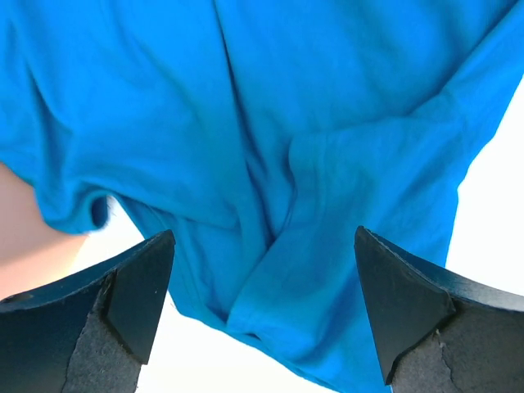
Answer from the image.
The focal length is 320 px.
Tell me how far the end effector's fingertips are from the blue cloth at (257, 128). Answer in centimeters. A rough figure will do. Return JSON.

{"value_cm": 7}

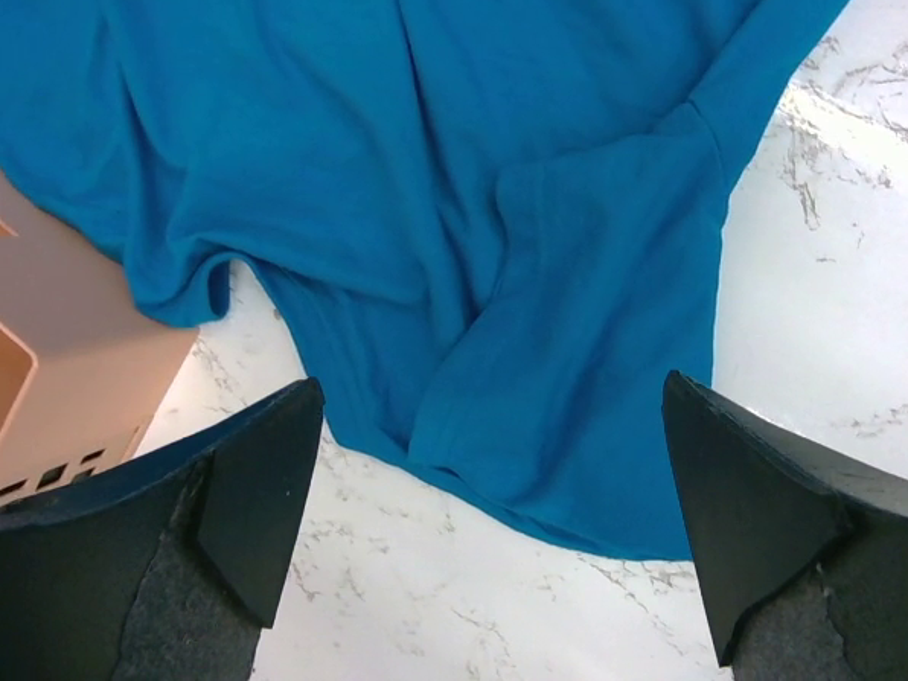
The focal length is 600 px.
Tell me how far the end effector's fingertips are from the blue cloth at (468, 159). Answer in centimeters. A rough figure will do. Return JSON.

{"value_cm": 14}

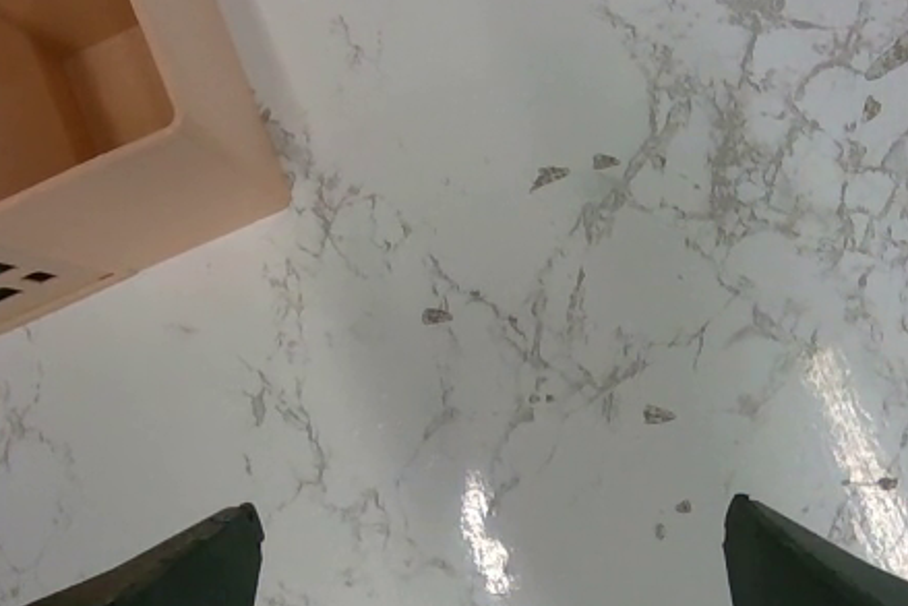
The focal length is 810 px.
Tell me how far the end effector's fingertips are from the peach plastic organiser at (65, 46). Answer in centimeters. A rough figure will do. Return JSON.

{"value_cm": 25}

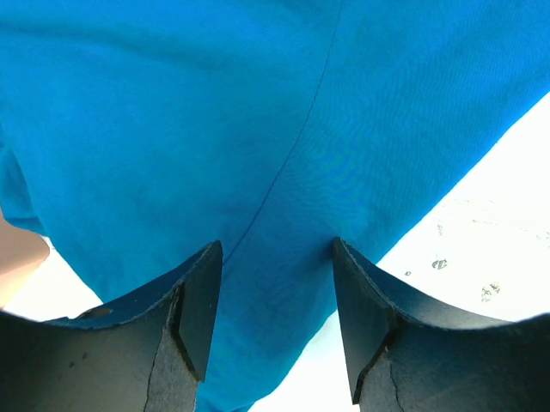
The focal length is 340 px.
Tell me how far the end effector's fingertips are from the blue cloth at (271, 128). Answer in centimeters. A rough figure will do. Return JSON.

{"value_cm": 5}

